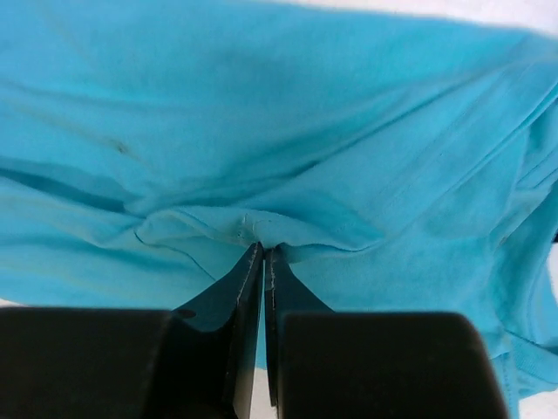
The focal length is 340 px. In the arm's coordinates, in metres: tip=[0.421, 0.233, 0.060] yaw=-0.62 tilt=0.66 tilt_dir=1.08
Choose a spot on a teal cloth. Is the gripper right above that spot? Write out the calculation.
Teal cloth: at (177, 133)
Going straight down, the gripper lands at: (273, 232)
Gap right in the picture ≈ -0.047 m
Gap up in the picture ≈ 0.050 m
Picture right, in the arm's axes = (cos(yaw), sin(yaw)) = (cos(-0.62), sin(-0.62)) = (0.814, -0.581)
Picture up, in the arm's axes = (-sin(yaw), cos(yaw)) = (0.581, 0.814)
Move = gap right * picture right + gap up * picture up = -0.047 * (0.814, -0.581) + 0.050 * (0.581, 0.814) = (-0.009, 0.068) m
Goal = tip + move = (0.421, 0.233) + (-0.009, 0.068) = (0.412, 0.301) m
Distance to move = sqrt((-0.009)^2 + 0.068^2) = 0.069 m
Lined up (within 0.02 m)? 0.069 >= 0.02, so no
